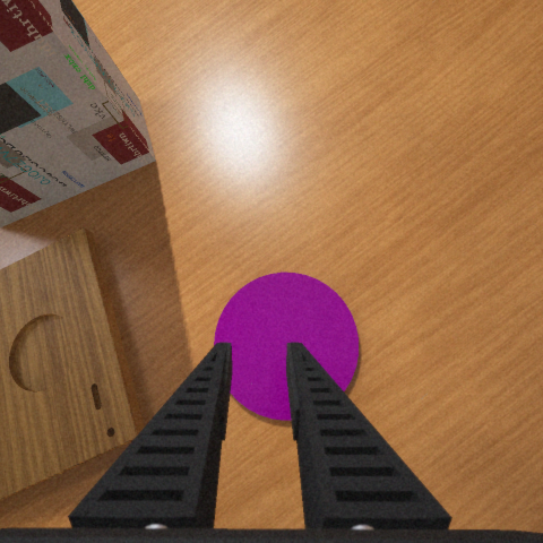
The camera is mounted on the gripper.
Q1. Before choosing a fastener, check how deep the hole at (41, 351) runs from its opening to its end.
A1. ~0.4 centimetres

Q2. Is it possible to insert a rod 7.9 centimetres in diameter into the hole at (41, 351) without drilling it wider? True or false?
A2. false

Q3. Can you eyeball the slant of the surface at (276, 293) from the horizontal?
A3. ~0°

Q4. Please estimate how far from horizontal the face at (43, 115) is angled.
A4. ~90°

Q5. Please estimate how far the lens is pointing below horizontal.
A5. ~70°

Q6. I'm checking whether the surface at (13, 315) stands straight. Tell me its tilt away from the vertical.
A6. ~90°

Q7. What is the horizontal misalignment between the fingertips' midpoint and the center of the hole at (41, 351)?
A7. ~16.1 centimetres

